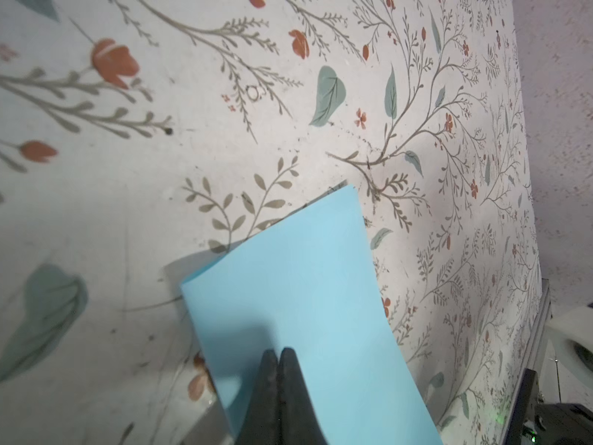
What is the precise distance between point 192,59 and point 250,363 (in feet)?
0.339

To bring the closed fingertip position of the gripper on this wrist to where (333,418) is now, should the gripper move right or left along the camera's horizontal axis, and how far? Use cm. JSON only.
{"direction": "right", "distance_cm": 2.5}

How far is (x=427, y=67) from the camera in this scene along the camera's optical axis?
0.649 ft

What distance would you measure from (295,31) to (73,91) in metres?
0.091

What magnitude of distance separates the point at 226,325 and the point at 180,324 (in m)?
0.016

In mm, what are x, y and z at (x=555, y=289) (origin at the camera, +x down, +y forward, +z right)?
(118, 509, 485)

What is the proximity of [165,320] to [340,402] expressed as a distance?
0.096 m

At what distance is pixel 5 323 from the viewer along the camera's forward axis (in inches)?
2.06

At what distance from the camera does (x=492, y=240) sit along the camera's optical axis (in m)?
0.294

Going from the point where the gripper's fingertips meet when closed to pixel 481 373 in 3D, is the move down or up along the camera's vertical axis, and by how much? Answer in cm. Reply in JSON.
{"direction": "down", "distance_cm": 8.9}

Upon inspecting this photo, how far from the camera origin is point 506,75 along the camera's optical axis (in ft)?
1.146

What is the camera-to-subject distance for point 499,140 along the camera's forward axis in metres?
0.321

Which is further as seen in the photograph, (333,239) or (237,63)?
(333,239)

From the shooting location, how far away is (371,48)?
0.149 m

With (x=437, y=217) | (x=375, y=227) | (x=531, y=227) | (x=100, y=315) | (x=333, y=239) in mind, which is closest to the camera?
(x=100, y=315)

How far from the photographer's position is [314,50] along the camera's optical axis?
0.391ft

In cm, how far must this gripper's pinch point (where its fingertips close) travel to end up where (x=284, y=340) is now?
1.1

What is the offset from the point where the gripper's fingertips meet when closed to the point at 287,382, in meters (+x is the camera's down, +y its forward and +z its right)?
(-0.005, -0.019, 0.005)

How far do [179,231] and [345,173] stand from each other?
0.286 ft

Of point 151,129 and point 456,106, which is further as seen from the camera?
point 456,106

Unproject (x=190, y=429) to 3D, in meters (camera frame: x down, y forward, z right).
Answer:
(0.063, 0.079, -0.035)

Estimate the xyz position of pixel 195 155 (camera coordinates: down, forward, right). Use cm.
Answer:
(-2.1, 8.1, -3.4)

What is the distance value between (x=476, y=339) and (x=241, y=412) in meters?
0.254

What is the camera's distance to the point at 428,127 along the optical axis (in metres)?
0.197

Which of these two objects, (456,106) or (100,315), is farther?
(456,106)

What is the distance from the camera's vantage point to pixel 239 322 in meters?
0.090

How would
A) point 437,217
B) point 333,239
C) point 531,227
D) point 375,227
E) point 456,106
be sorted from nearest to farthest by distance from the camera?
point 333,239
point 375,227
point 437,217
point 456,106
point 531,227
